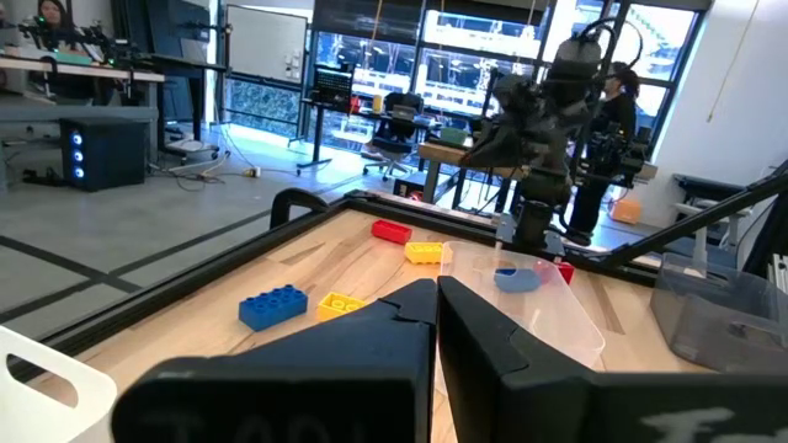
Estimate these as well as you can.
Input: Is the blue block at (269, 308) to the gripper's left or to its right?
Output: left
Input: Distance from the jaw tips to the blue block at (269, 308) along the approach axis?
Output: ~256 mm
